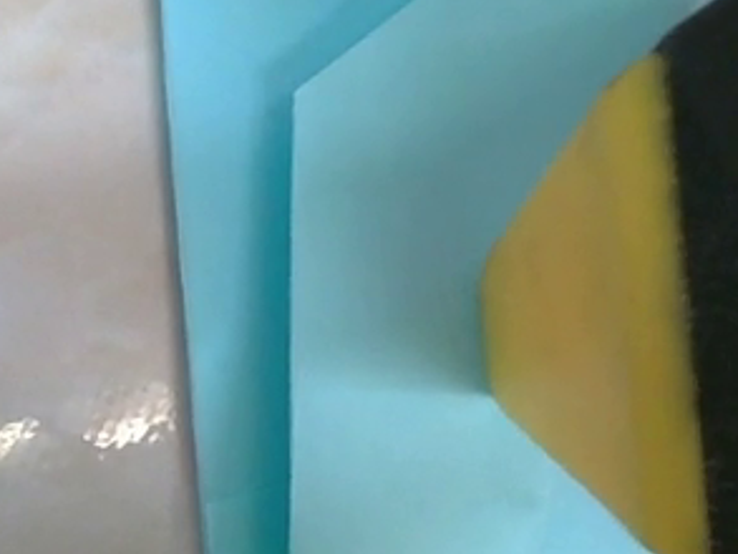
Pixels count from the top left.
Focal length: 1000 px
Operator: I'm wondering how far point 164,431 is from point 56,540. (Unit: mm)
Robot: Straight line: 14mm.
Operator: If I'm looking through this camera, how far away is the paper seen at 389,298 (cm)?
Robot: Close to 10.8cm.
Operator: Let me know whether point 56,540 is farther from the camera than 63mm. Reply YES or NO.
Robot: YES.
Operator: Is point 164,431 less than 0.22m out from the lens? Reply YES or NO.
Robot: YES.
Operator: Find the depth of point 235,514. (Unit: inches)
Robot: It's 3.8in away.
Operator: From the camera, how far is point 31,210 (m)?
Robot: That's 0.093m.
